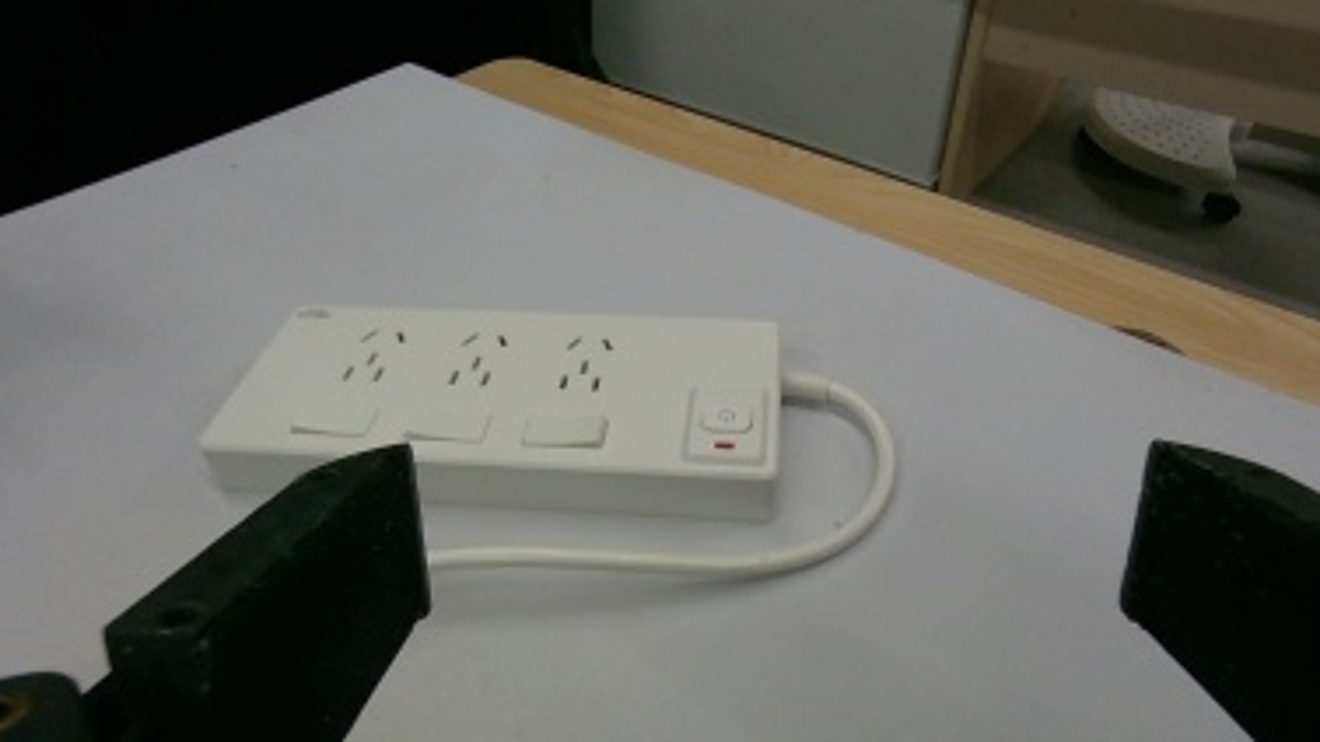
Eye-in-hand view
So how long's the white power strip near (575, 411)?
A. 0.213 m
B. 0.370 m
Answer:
A
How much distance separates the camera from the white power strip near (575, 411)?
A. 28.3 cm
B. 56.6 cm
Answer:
A
